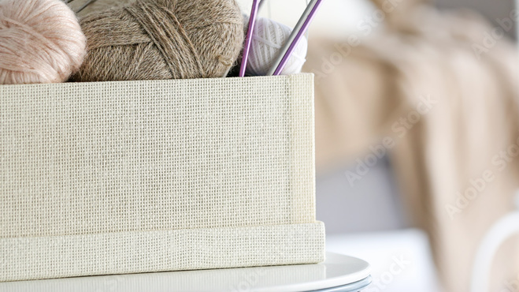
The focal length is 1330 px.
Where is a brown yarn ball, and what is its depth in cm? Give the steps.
Location: (165, 33)
Endpoints: (87, 54), (241, 16)
Apparent size = sqrt((241 - 87)^2 + (54 - 16)^2) = 159 px
Physical size ≈ 11.1 cm
Depth = focal length * physical size / apparent size = 1330 * 11.1 / 159 = 92.8 cm
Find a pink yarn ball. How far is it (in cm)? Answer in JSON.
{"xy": [25, 43], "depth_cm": 88.8}
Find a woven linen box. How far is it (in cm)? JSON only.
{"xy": [114, 177], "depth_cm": 89.4}
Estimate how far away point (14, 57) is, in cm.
88.6
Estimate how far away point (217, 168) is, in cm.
91.2
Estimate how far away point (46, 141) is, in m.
0.89
